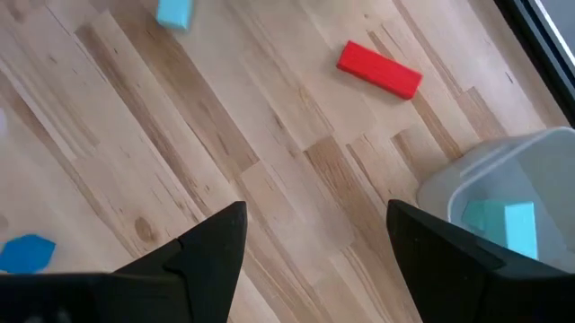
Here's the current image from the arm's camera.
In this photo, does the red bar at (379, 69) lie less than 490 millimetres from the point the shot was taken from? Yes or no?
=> Yes
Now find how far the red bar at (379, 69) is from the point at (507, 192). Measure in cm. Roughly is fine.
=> I get 21 centimetres.
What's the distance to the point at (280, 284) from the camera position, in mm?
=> Approximately 337 millimetres.
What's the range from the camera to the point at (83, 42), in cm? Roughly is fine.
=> It's 32 centimetres away.
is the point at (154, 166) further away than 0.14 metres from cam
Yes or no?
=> Yes
